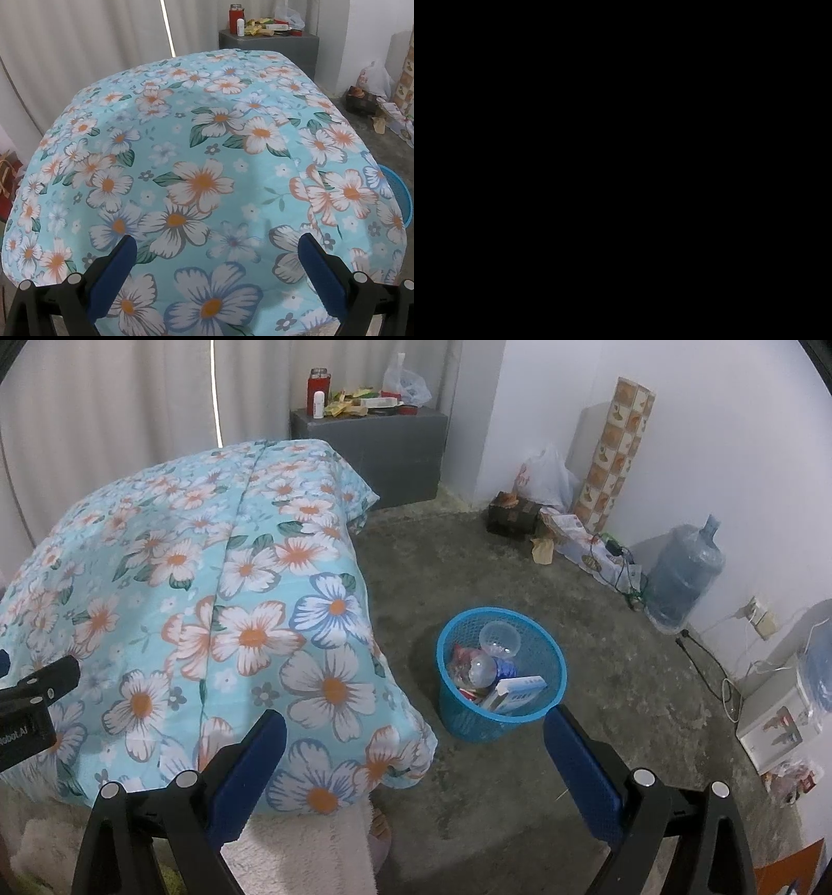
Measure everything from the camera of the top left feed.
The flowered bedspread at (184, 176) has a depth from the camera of 22.2 cm.
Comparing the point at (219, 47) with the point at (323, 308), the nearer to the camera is the point at (323, 308).
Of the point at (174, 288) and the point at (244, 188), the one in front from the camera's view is the point at (174, 288).
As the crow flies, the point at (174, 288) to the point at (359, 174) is 23.8 cm.
